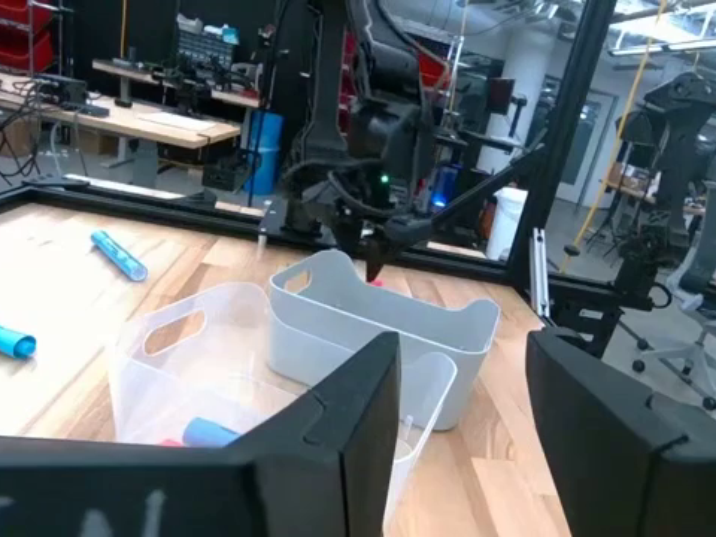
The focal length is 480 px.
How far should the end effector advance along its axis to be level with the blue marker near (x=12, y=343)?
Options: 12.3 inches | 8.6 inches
8.6 inches
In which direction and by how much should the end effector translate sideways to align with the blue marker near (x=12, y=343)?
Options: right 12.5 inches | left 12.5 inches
left 12.5 inches
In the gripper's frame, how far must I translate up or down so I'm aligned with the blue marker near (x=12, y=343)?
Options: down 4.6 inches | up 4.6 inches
down 4.6 inches
